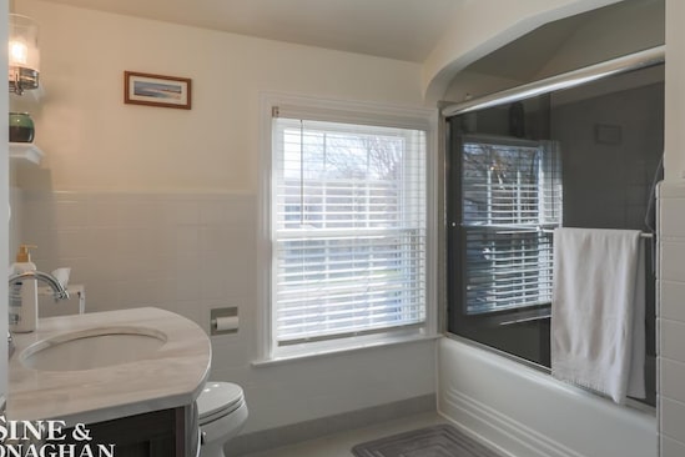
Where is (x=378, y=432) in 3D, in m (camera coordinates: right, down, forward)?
(0.20, 1.10, 2.58)

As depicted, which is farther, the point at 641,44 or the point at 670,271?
the point at 641,44

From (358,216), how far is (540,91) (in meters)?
1.11

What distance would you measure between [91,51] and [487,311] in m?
2.31

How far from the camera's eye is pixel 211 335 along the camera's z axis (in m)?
2.31

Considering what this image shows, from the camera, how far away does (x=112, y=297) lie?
7.01 feet

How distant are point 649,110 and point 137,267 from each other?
88.9 inches

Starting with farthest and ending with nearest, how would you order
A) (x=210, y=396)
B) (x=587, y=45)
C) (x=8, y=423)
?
(x=587, y=45)
(x=210, y=396)
(x=8, y=423)

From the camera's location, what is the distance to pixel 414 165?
278 centimetres

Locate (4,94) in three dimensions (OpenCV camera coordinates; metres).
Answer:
(-0.52, -0.21, 0.74)

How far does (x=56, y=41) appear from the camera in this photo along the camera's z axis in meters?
2.03

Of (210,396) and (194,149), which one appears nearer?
(210,396)

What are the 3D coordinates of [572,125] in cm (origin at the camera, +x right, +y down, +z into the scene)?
(107, -48, 216)

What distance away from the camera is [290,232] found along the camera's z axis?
248cm

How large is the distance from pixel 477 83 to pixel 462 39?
0.55 metres

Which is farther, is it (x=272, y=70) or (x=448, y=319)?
(x=448, y=319)

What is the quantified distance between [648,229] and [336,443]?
1778mm

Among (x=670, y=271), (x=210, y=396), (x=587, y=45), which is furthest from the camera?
(x=587, y=45)

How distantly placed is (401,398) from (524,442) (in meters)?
0.73

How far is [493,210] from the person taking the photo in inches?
99.7

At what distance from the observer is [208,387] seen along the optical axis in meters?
1.85

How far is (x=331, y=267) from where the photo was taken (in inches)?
102

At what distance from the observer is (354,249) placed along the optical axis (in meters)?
2.64
